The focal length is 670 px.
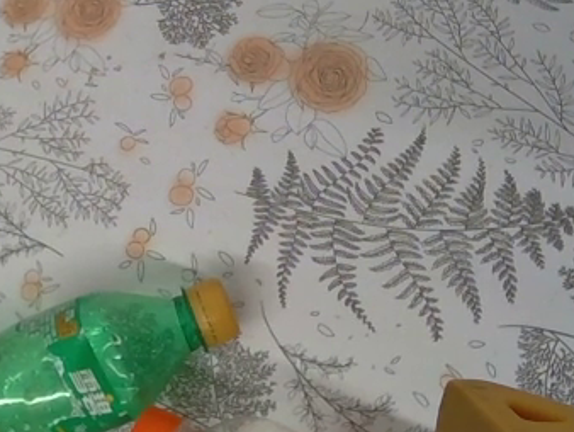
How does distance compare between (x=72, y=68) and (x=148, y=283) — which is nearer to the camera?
(x=148, y=283)

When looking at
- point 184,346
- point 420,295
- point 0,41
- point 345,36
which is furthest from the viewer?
point 0,41

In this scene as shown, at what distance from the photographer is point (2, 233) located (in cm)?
35.3

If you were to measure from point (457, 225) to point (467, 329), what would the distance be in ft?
0.16

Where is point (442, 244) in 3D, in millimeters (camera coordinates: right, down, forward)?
(72, 13, 328)

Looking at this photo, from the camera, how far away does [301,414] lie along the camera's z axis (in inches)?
12.60

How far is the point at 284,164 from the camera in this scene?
34.4cm

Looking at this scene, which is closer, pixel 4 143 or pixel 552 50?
pixel 552 50

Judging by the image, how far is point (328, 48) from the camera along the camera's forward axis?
354mm

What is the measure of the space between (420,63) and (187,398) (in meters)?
0.20

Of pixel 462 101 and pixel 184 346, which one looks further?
pixel 462 101

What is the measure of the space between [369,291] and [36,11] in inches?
9.83

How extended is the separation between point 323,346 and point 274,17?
0.17m

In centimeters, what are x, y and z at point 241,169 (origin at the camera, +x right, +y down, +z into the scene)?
(-2.4, -2.4, 34.6)

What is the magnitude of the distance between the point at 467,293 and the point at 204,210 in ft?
0.43

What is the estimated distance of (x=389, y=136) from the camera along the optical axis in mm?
341

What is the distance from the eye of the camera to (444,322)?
12.65 inches

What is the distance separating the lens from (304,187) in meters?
0.34

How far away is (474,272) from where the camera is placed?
0.32 meters

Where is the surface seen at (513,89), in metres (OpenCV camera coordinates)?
(0.110, -0.063, 0.339)

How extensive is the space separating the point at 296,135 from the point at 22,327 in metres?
0.16

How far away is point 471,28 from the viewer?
347mm

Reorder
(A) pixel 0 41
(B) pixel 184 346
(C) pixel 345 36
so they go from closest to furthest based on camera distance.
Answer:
(B) pixel 184 346, (C) pixel 345 36, (A) pixel 0 41
